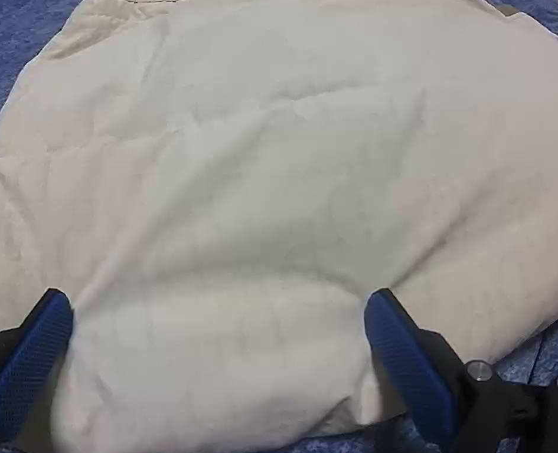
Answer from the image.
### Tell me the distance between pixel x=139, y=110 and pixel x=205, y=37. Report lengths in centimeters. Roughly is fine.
6 centimeters

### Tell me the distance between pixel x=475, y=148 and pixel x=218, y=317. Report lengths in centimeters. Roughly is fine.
11 centimeters

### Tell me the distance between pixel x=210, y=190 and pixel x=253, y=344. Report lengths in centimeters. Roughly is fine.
5 centimeters

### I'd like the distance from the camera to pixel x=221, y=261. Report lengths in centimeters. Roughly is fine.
11 centimeters

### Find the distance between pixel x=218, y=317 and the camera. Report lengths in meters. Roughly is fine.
0.10 meters

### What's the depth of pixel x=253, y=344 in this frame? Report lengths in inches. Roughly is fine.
4 inches

